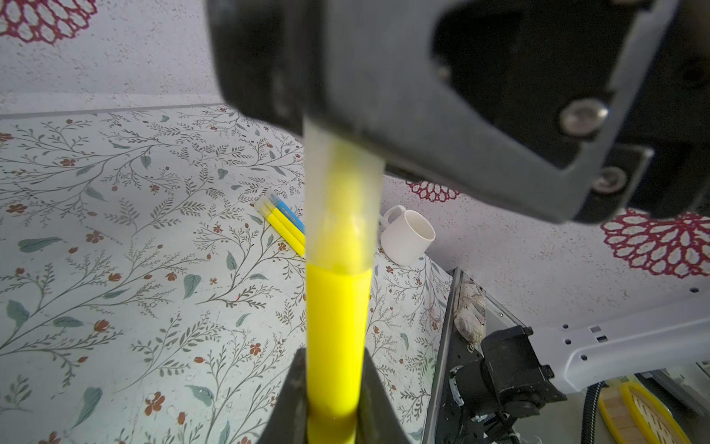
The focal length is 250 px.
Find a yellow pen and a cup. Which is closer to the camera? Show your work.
Yellow pen: at (335, 327), depth ≈ 5.7 cm
Cup: at (408, 238), depth ≈ 51.3 cm
Comparison: 5.7 < 51.3
Closer: yellow pen
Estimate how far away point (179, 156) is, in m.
0.443
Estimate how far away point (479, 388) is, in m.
0.078
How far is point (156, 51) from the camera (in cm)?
47.8
